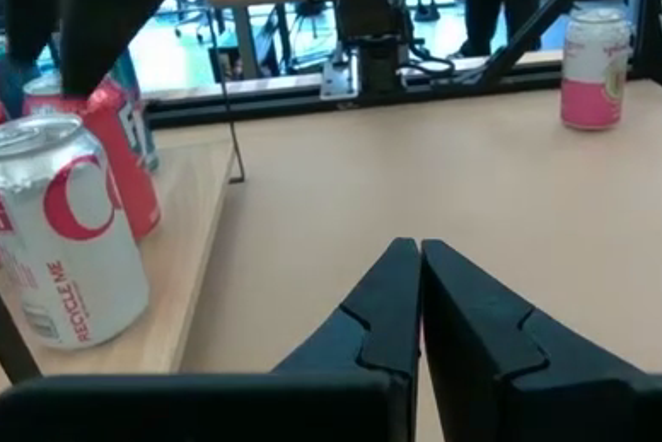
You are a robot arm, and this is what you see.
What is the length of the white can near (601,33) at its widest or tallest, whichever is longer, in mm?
about 127 millimeters
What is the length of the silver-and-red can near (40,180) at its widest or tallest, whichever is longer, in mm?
about 129 millimeters
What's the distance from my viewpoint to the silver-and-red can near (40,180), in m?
about 0.265 meters
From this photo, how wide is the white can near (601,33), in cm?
about 6.4 centimeters
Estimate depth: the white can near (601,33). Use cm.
about 55.8 centimeters
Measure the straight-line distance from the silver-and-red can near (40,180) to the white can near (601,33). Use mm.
about 512 millimeters
